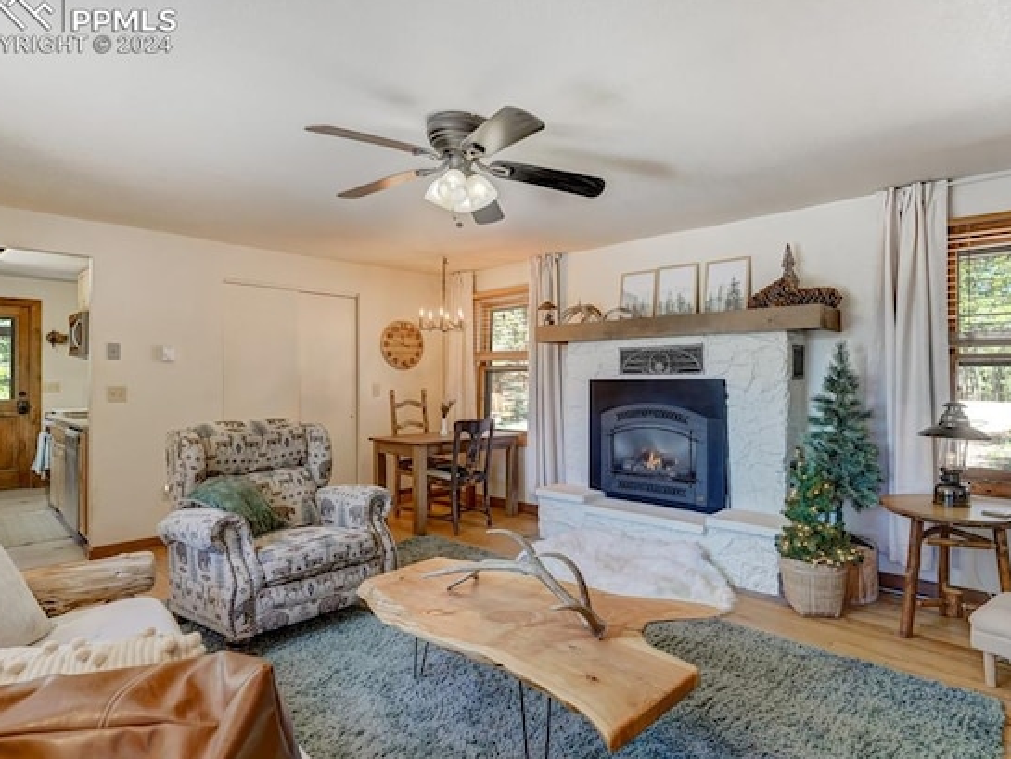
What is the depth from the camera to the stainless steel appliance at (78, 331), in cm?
466.8
